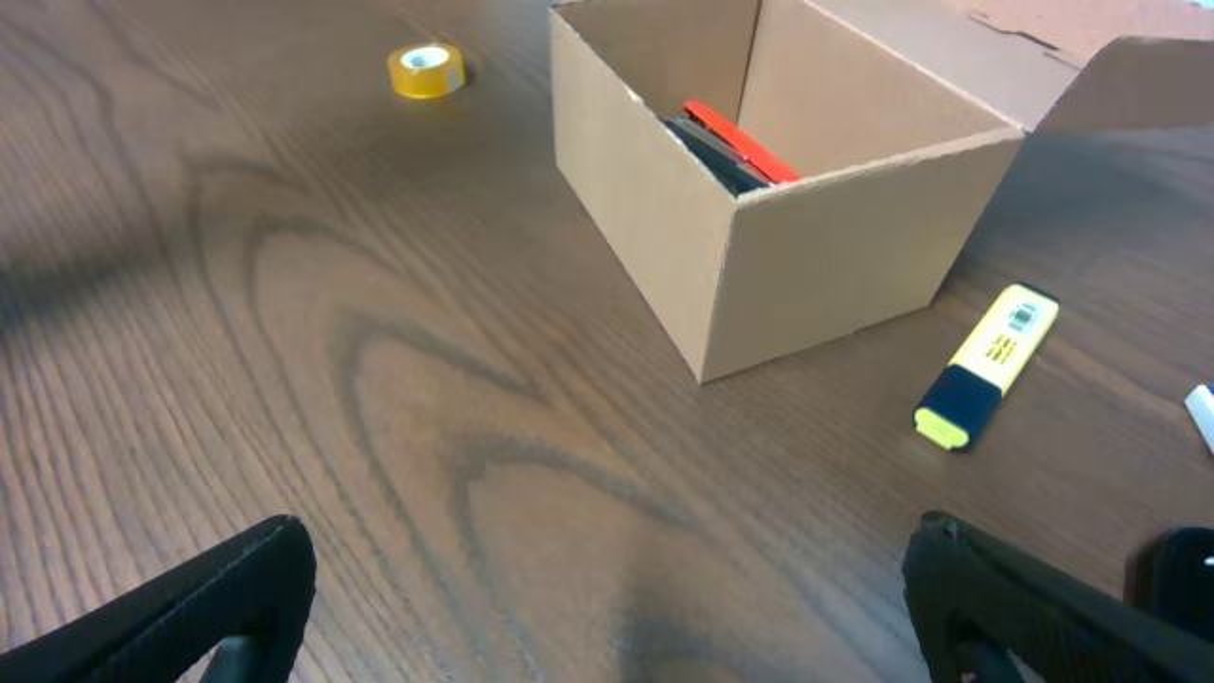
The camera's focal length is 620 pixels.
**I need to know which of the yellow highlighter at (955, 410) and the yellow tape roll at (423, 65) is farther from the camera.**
yellow tape roll

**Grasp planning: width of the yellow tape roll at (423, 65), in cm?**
5.5

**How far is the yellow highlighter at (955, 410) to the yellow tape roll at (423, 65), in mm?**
411

